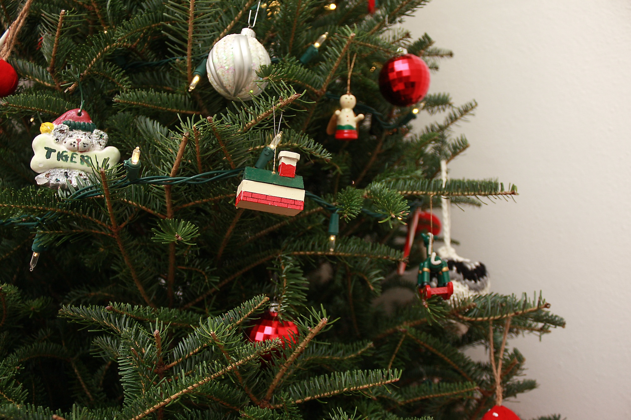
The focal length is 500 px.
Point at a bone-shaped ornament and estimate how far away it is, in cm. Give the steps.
Pixel: (67, 157)
Endpoints: (34, 154), (120, 159)
Size in pixels = sqrt((120 - 34)^2 + (159 - 154)^2) = 86 px
Physical size: about 7.8 cm
Depth = focal length * physical size / size in pixels = 500 * 7.8 / 86 = 45.3 cm
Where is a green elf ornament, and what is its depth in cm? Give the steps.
Pixel: (435, 270)
Endpoints: (426, 233), (438, 295)
Size in pixels = sqrt((438 - 426)^2 + (295 - 233)^2) = 63 px
Physical size: about 6.9 cm
Depth = focal length * physical size / size in pixels = 500 * 6.9 / 63 = 54.8 cm
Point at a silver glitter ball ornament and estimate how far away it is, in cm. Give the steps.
Pixel: (237, 66)
Endpoints: (230, 99), (244, 28)
Size in pixels = sqrt((244 - 230)^2 + (99 - 28)^2) = 72 px
Physical size: about 6.8 cm
Depth = focal length * physical size / size in pixels = 500 * 6.8 / 72 = 47.2 cm
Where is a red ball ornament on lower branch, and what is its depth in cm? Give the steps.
Pixel: (272, 330)
Endpoints: (248, 329), (297, 332)
Size in pixels = sqrt((297 - 248)^2 + (332 - 329)^2) = 49 px
Physical size: about 4.6 cm
Depth = focal length * physical size / size in pixels = 500 * 4.6 / 49 = 46.9 cm
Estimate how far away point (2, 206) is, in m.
0.408
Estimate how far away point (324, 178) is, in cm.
63.1
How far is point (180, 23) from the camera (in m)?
0.485
